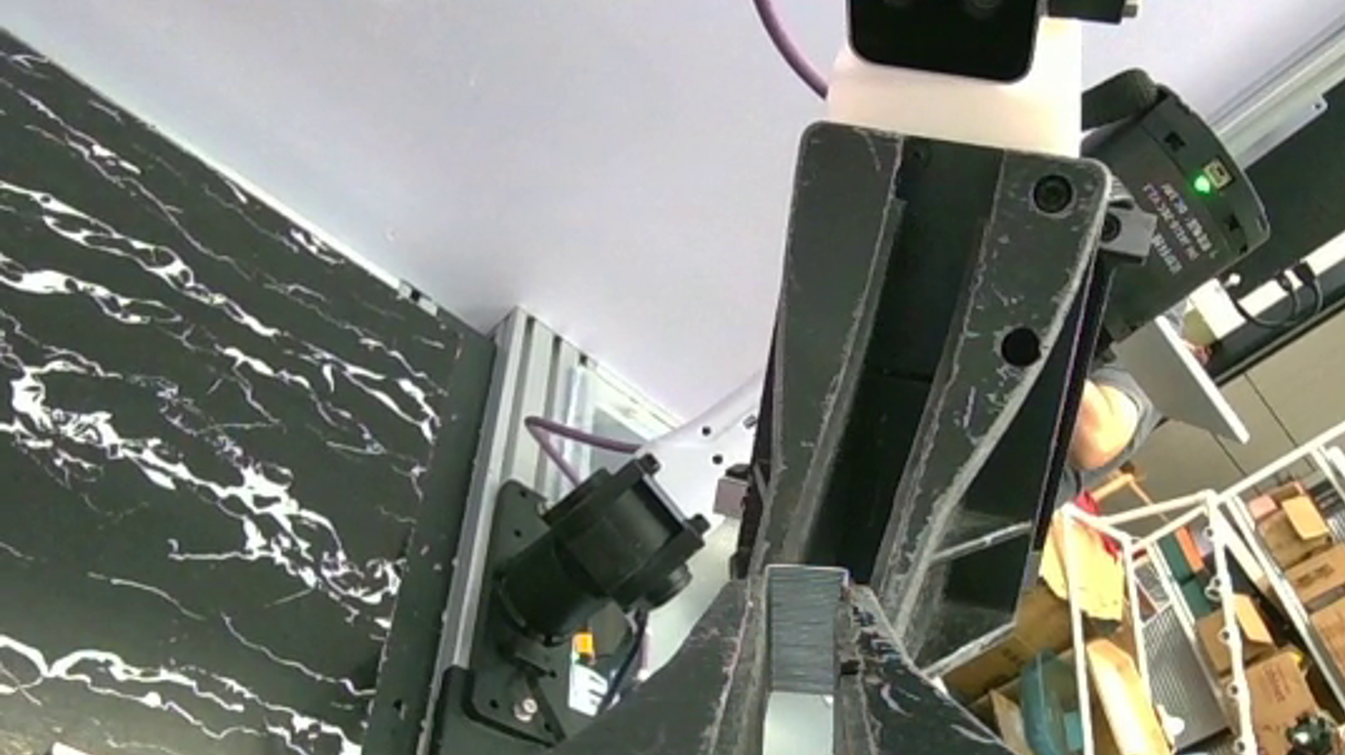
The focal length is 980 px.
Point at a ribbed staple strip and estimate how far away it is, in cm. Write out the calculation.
Location: (804, 630)
Edge pixels: (805, 568), (805, 693)
Apparent size = 693 - 568 = 125 px
Real size ≈ 1.9 cm
Depth = focal length * real size / apparent size = 980 * 1.9 / 125 = 14.9 cm
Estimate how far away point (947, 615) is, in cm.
20.6
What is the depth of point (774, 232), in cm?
85.0
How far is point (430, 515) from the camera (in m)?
0.647
